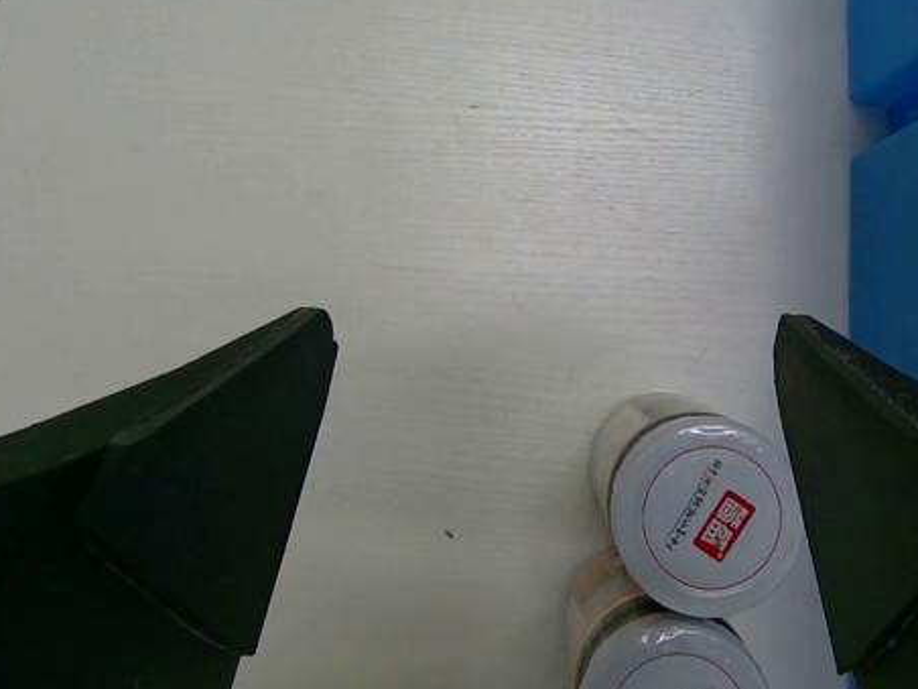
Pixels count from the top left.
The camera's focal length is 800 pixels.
[request] Distance between end-effector fingertips and the jar @ (695, 488), in cm? Round it.
[reply] 12
